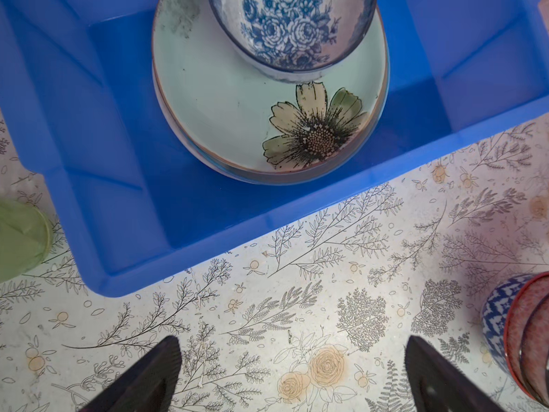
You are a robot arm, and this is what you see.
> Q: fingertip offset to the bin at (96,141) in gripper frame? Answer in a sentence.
You'd move 14.4 cm left, 5.6 cm up and 11.9 cm forward.
